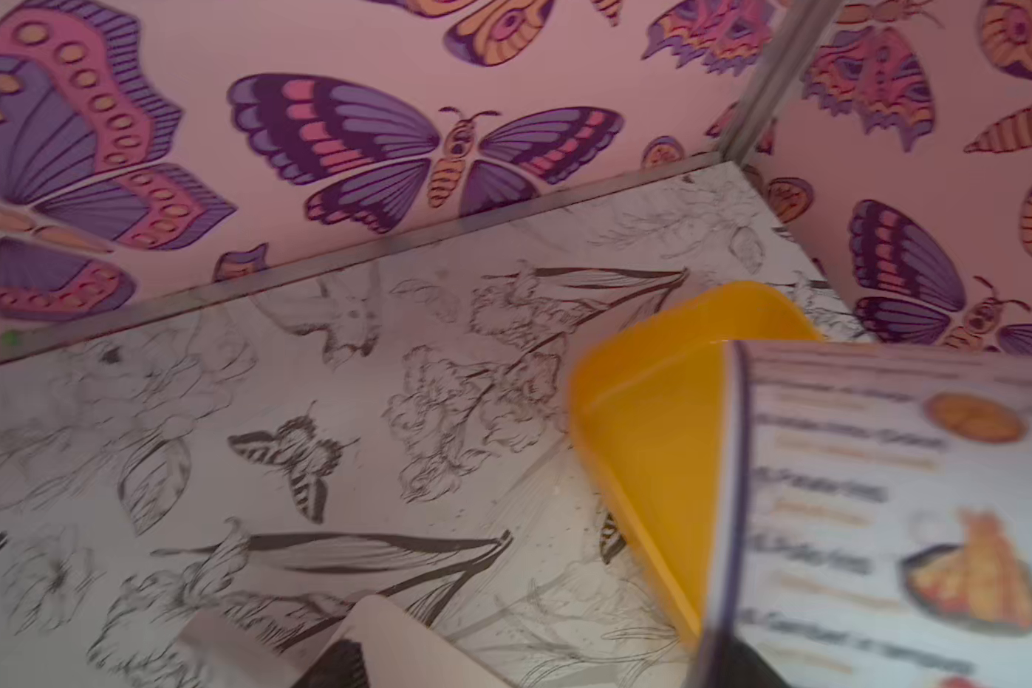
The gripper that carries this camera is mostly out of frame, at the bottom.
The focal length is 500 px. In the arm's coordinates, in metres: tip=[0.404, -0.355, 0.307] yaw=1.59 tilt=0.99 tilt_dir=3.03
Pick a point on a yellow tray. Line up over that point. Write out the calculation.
Yellow tray: at (649, 382)
Where the gripper would land: (460, 684)
Gap right in the picture ≈ 0.158 m
Gap up in the picture ≈ 0.234 m
Picture right, in the arm's axes = (cos(yaw), sin(yaw)) = (cos(1.59), sin(1.59)) = (-0.019, 1.000)
Picture up, in the arm's axes = (-sin(yaw), cos(yaw)) = (-1.000, -0.019)
Move = gap right · picture right + gap up · picture up = 0.158 · (-0.019, 1.000) + 0.234 · (-1.000, -0.019) = (-0.237, 0.154) m
Target = tip + move = (0.404, -0.355) + (-0.237, 0.154) = (0.167, -0.201) m
Length of the move = √((-0.237)² + 0.154²) = 0.283 m
Lined up already (within 0.02 m)? 0.283 ≥ 0.02, so no
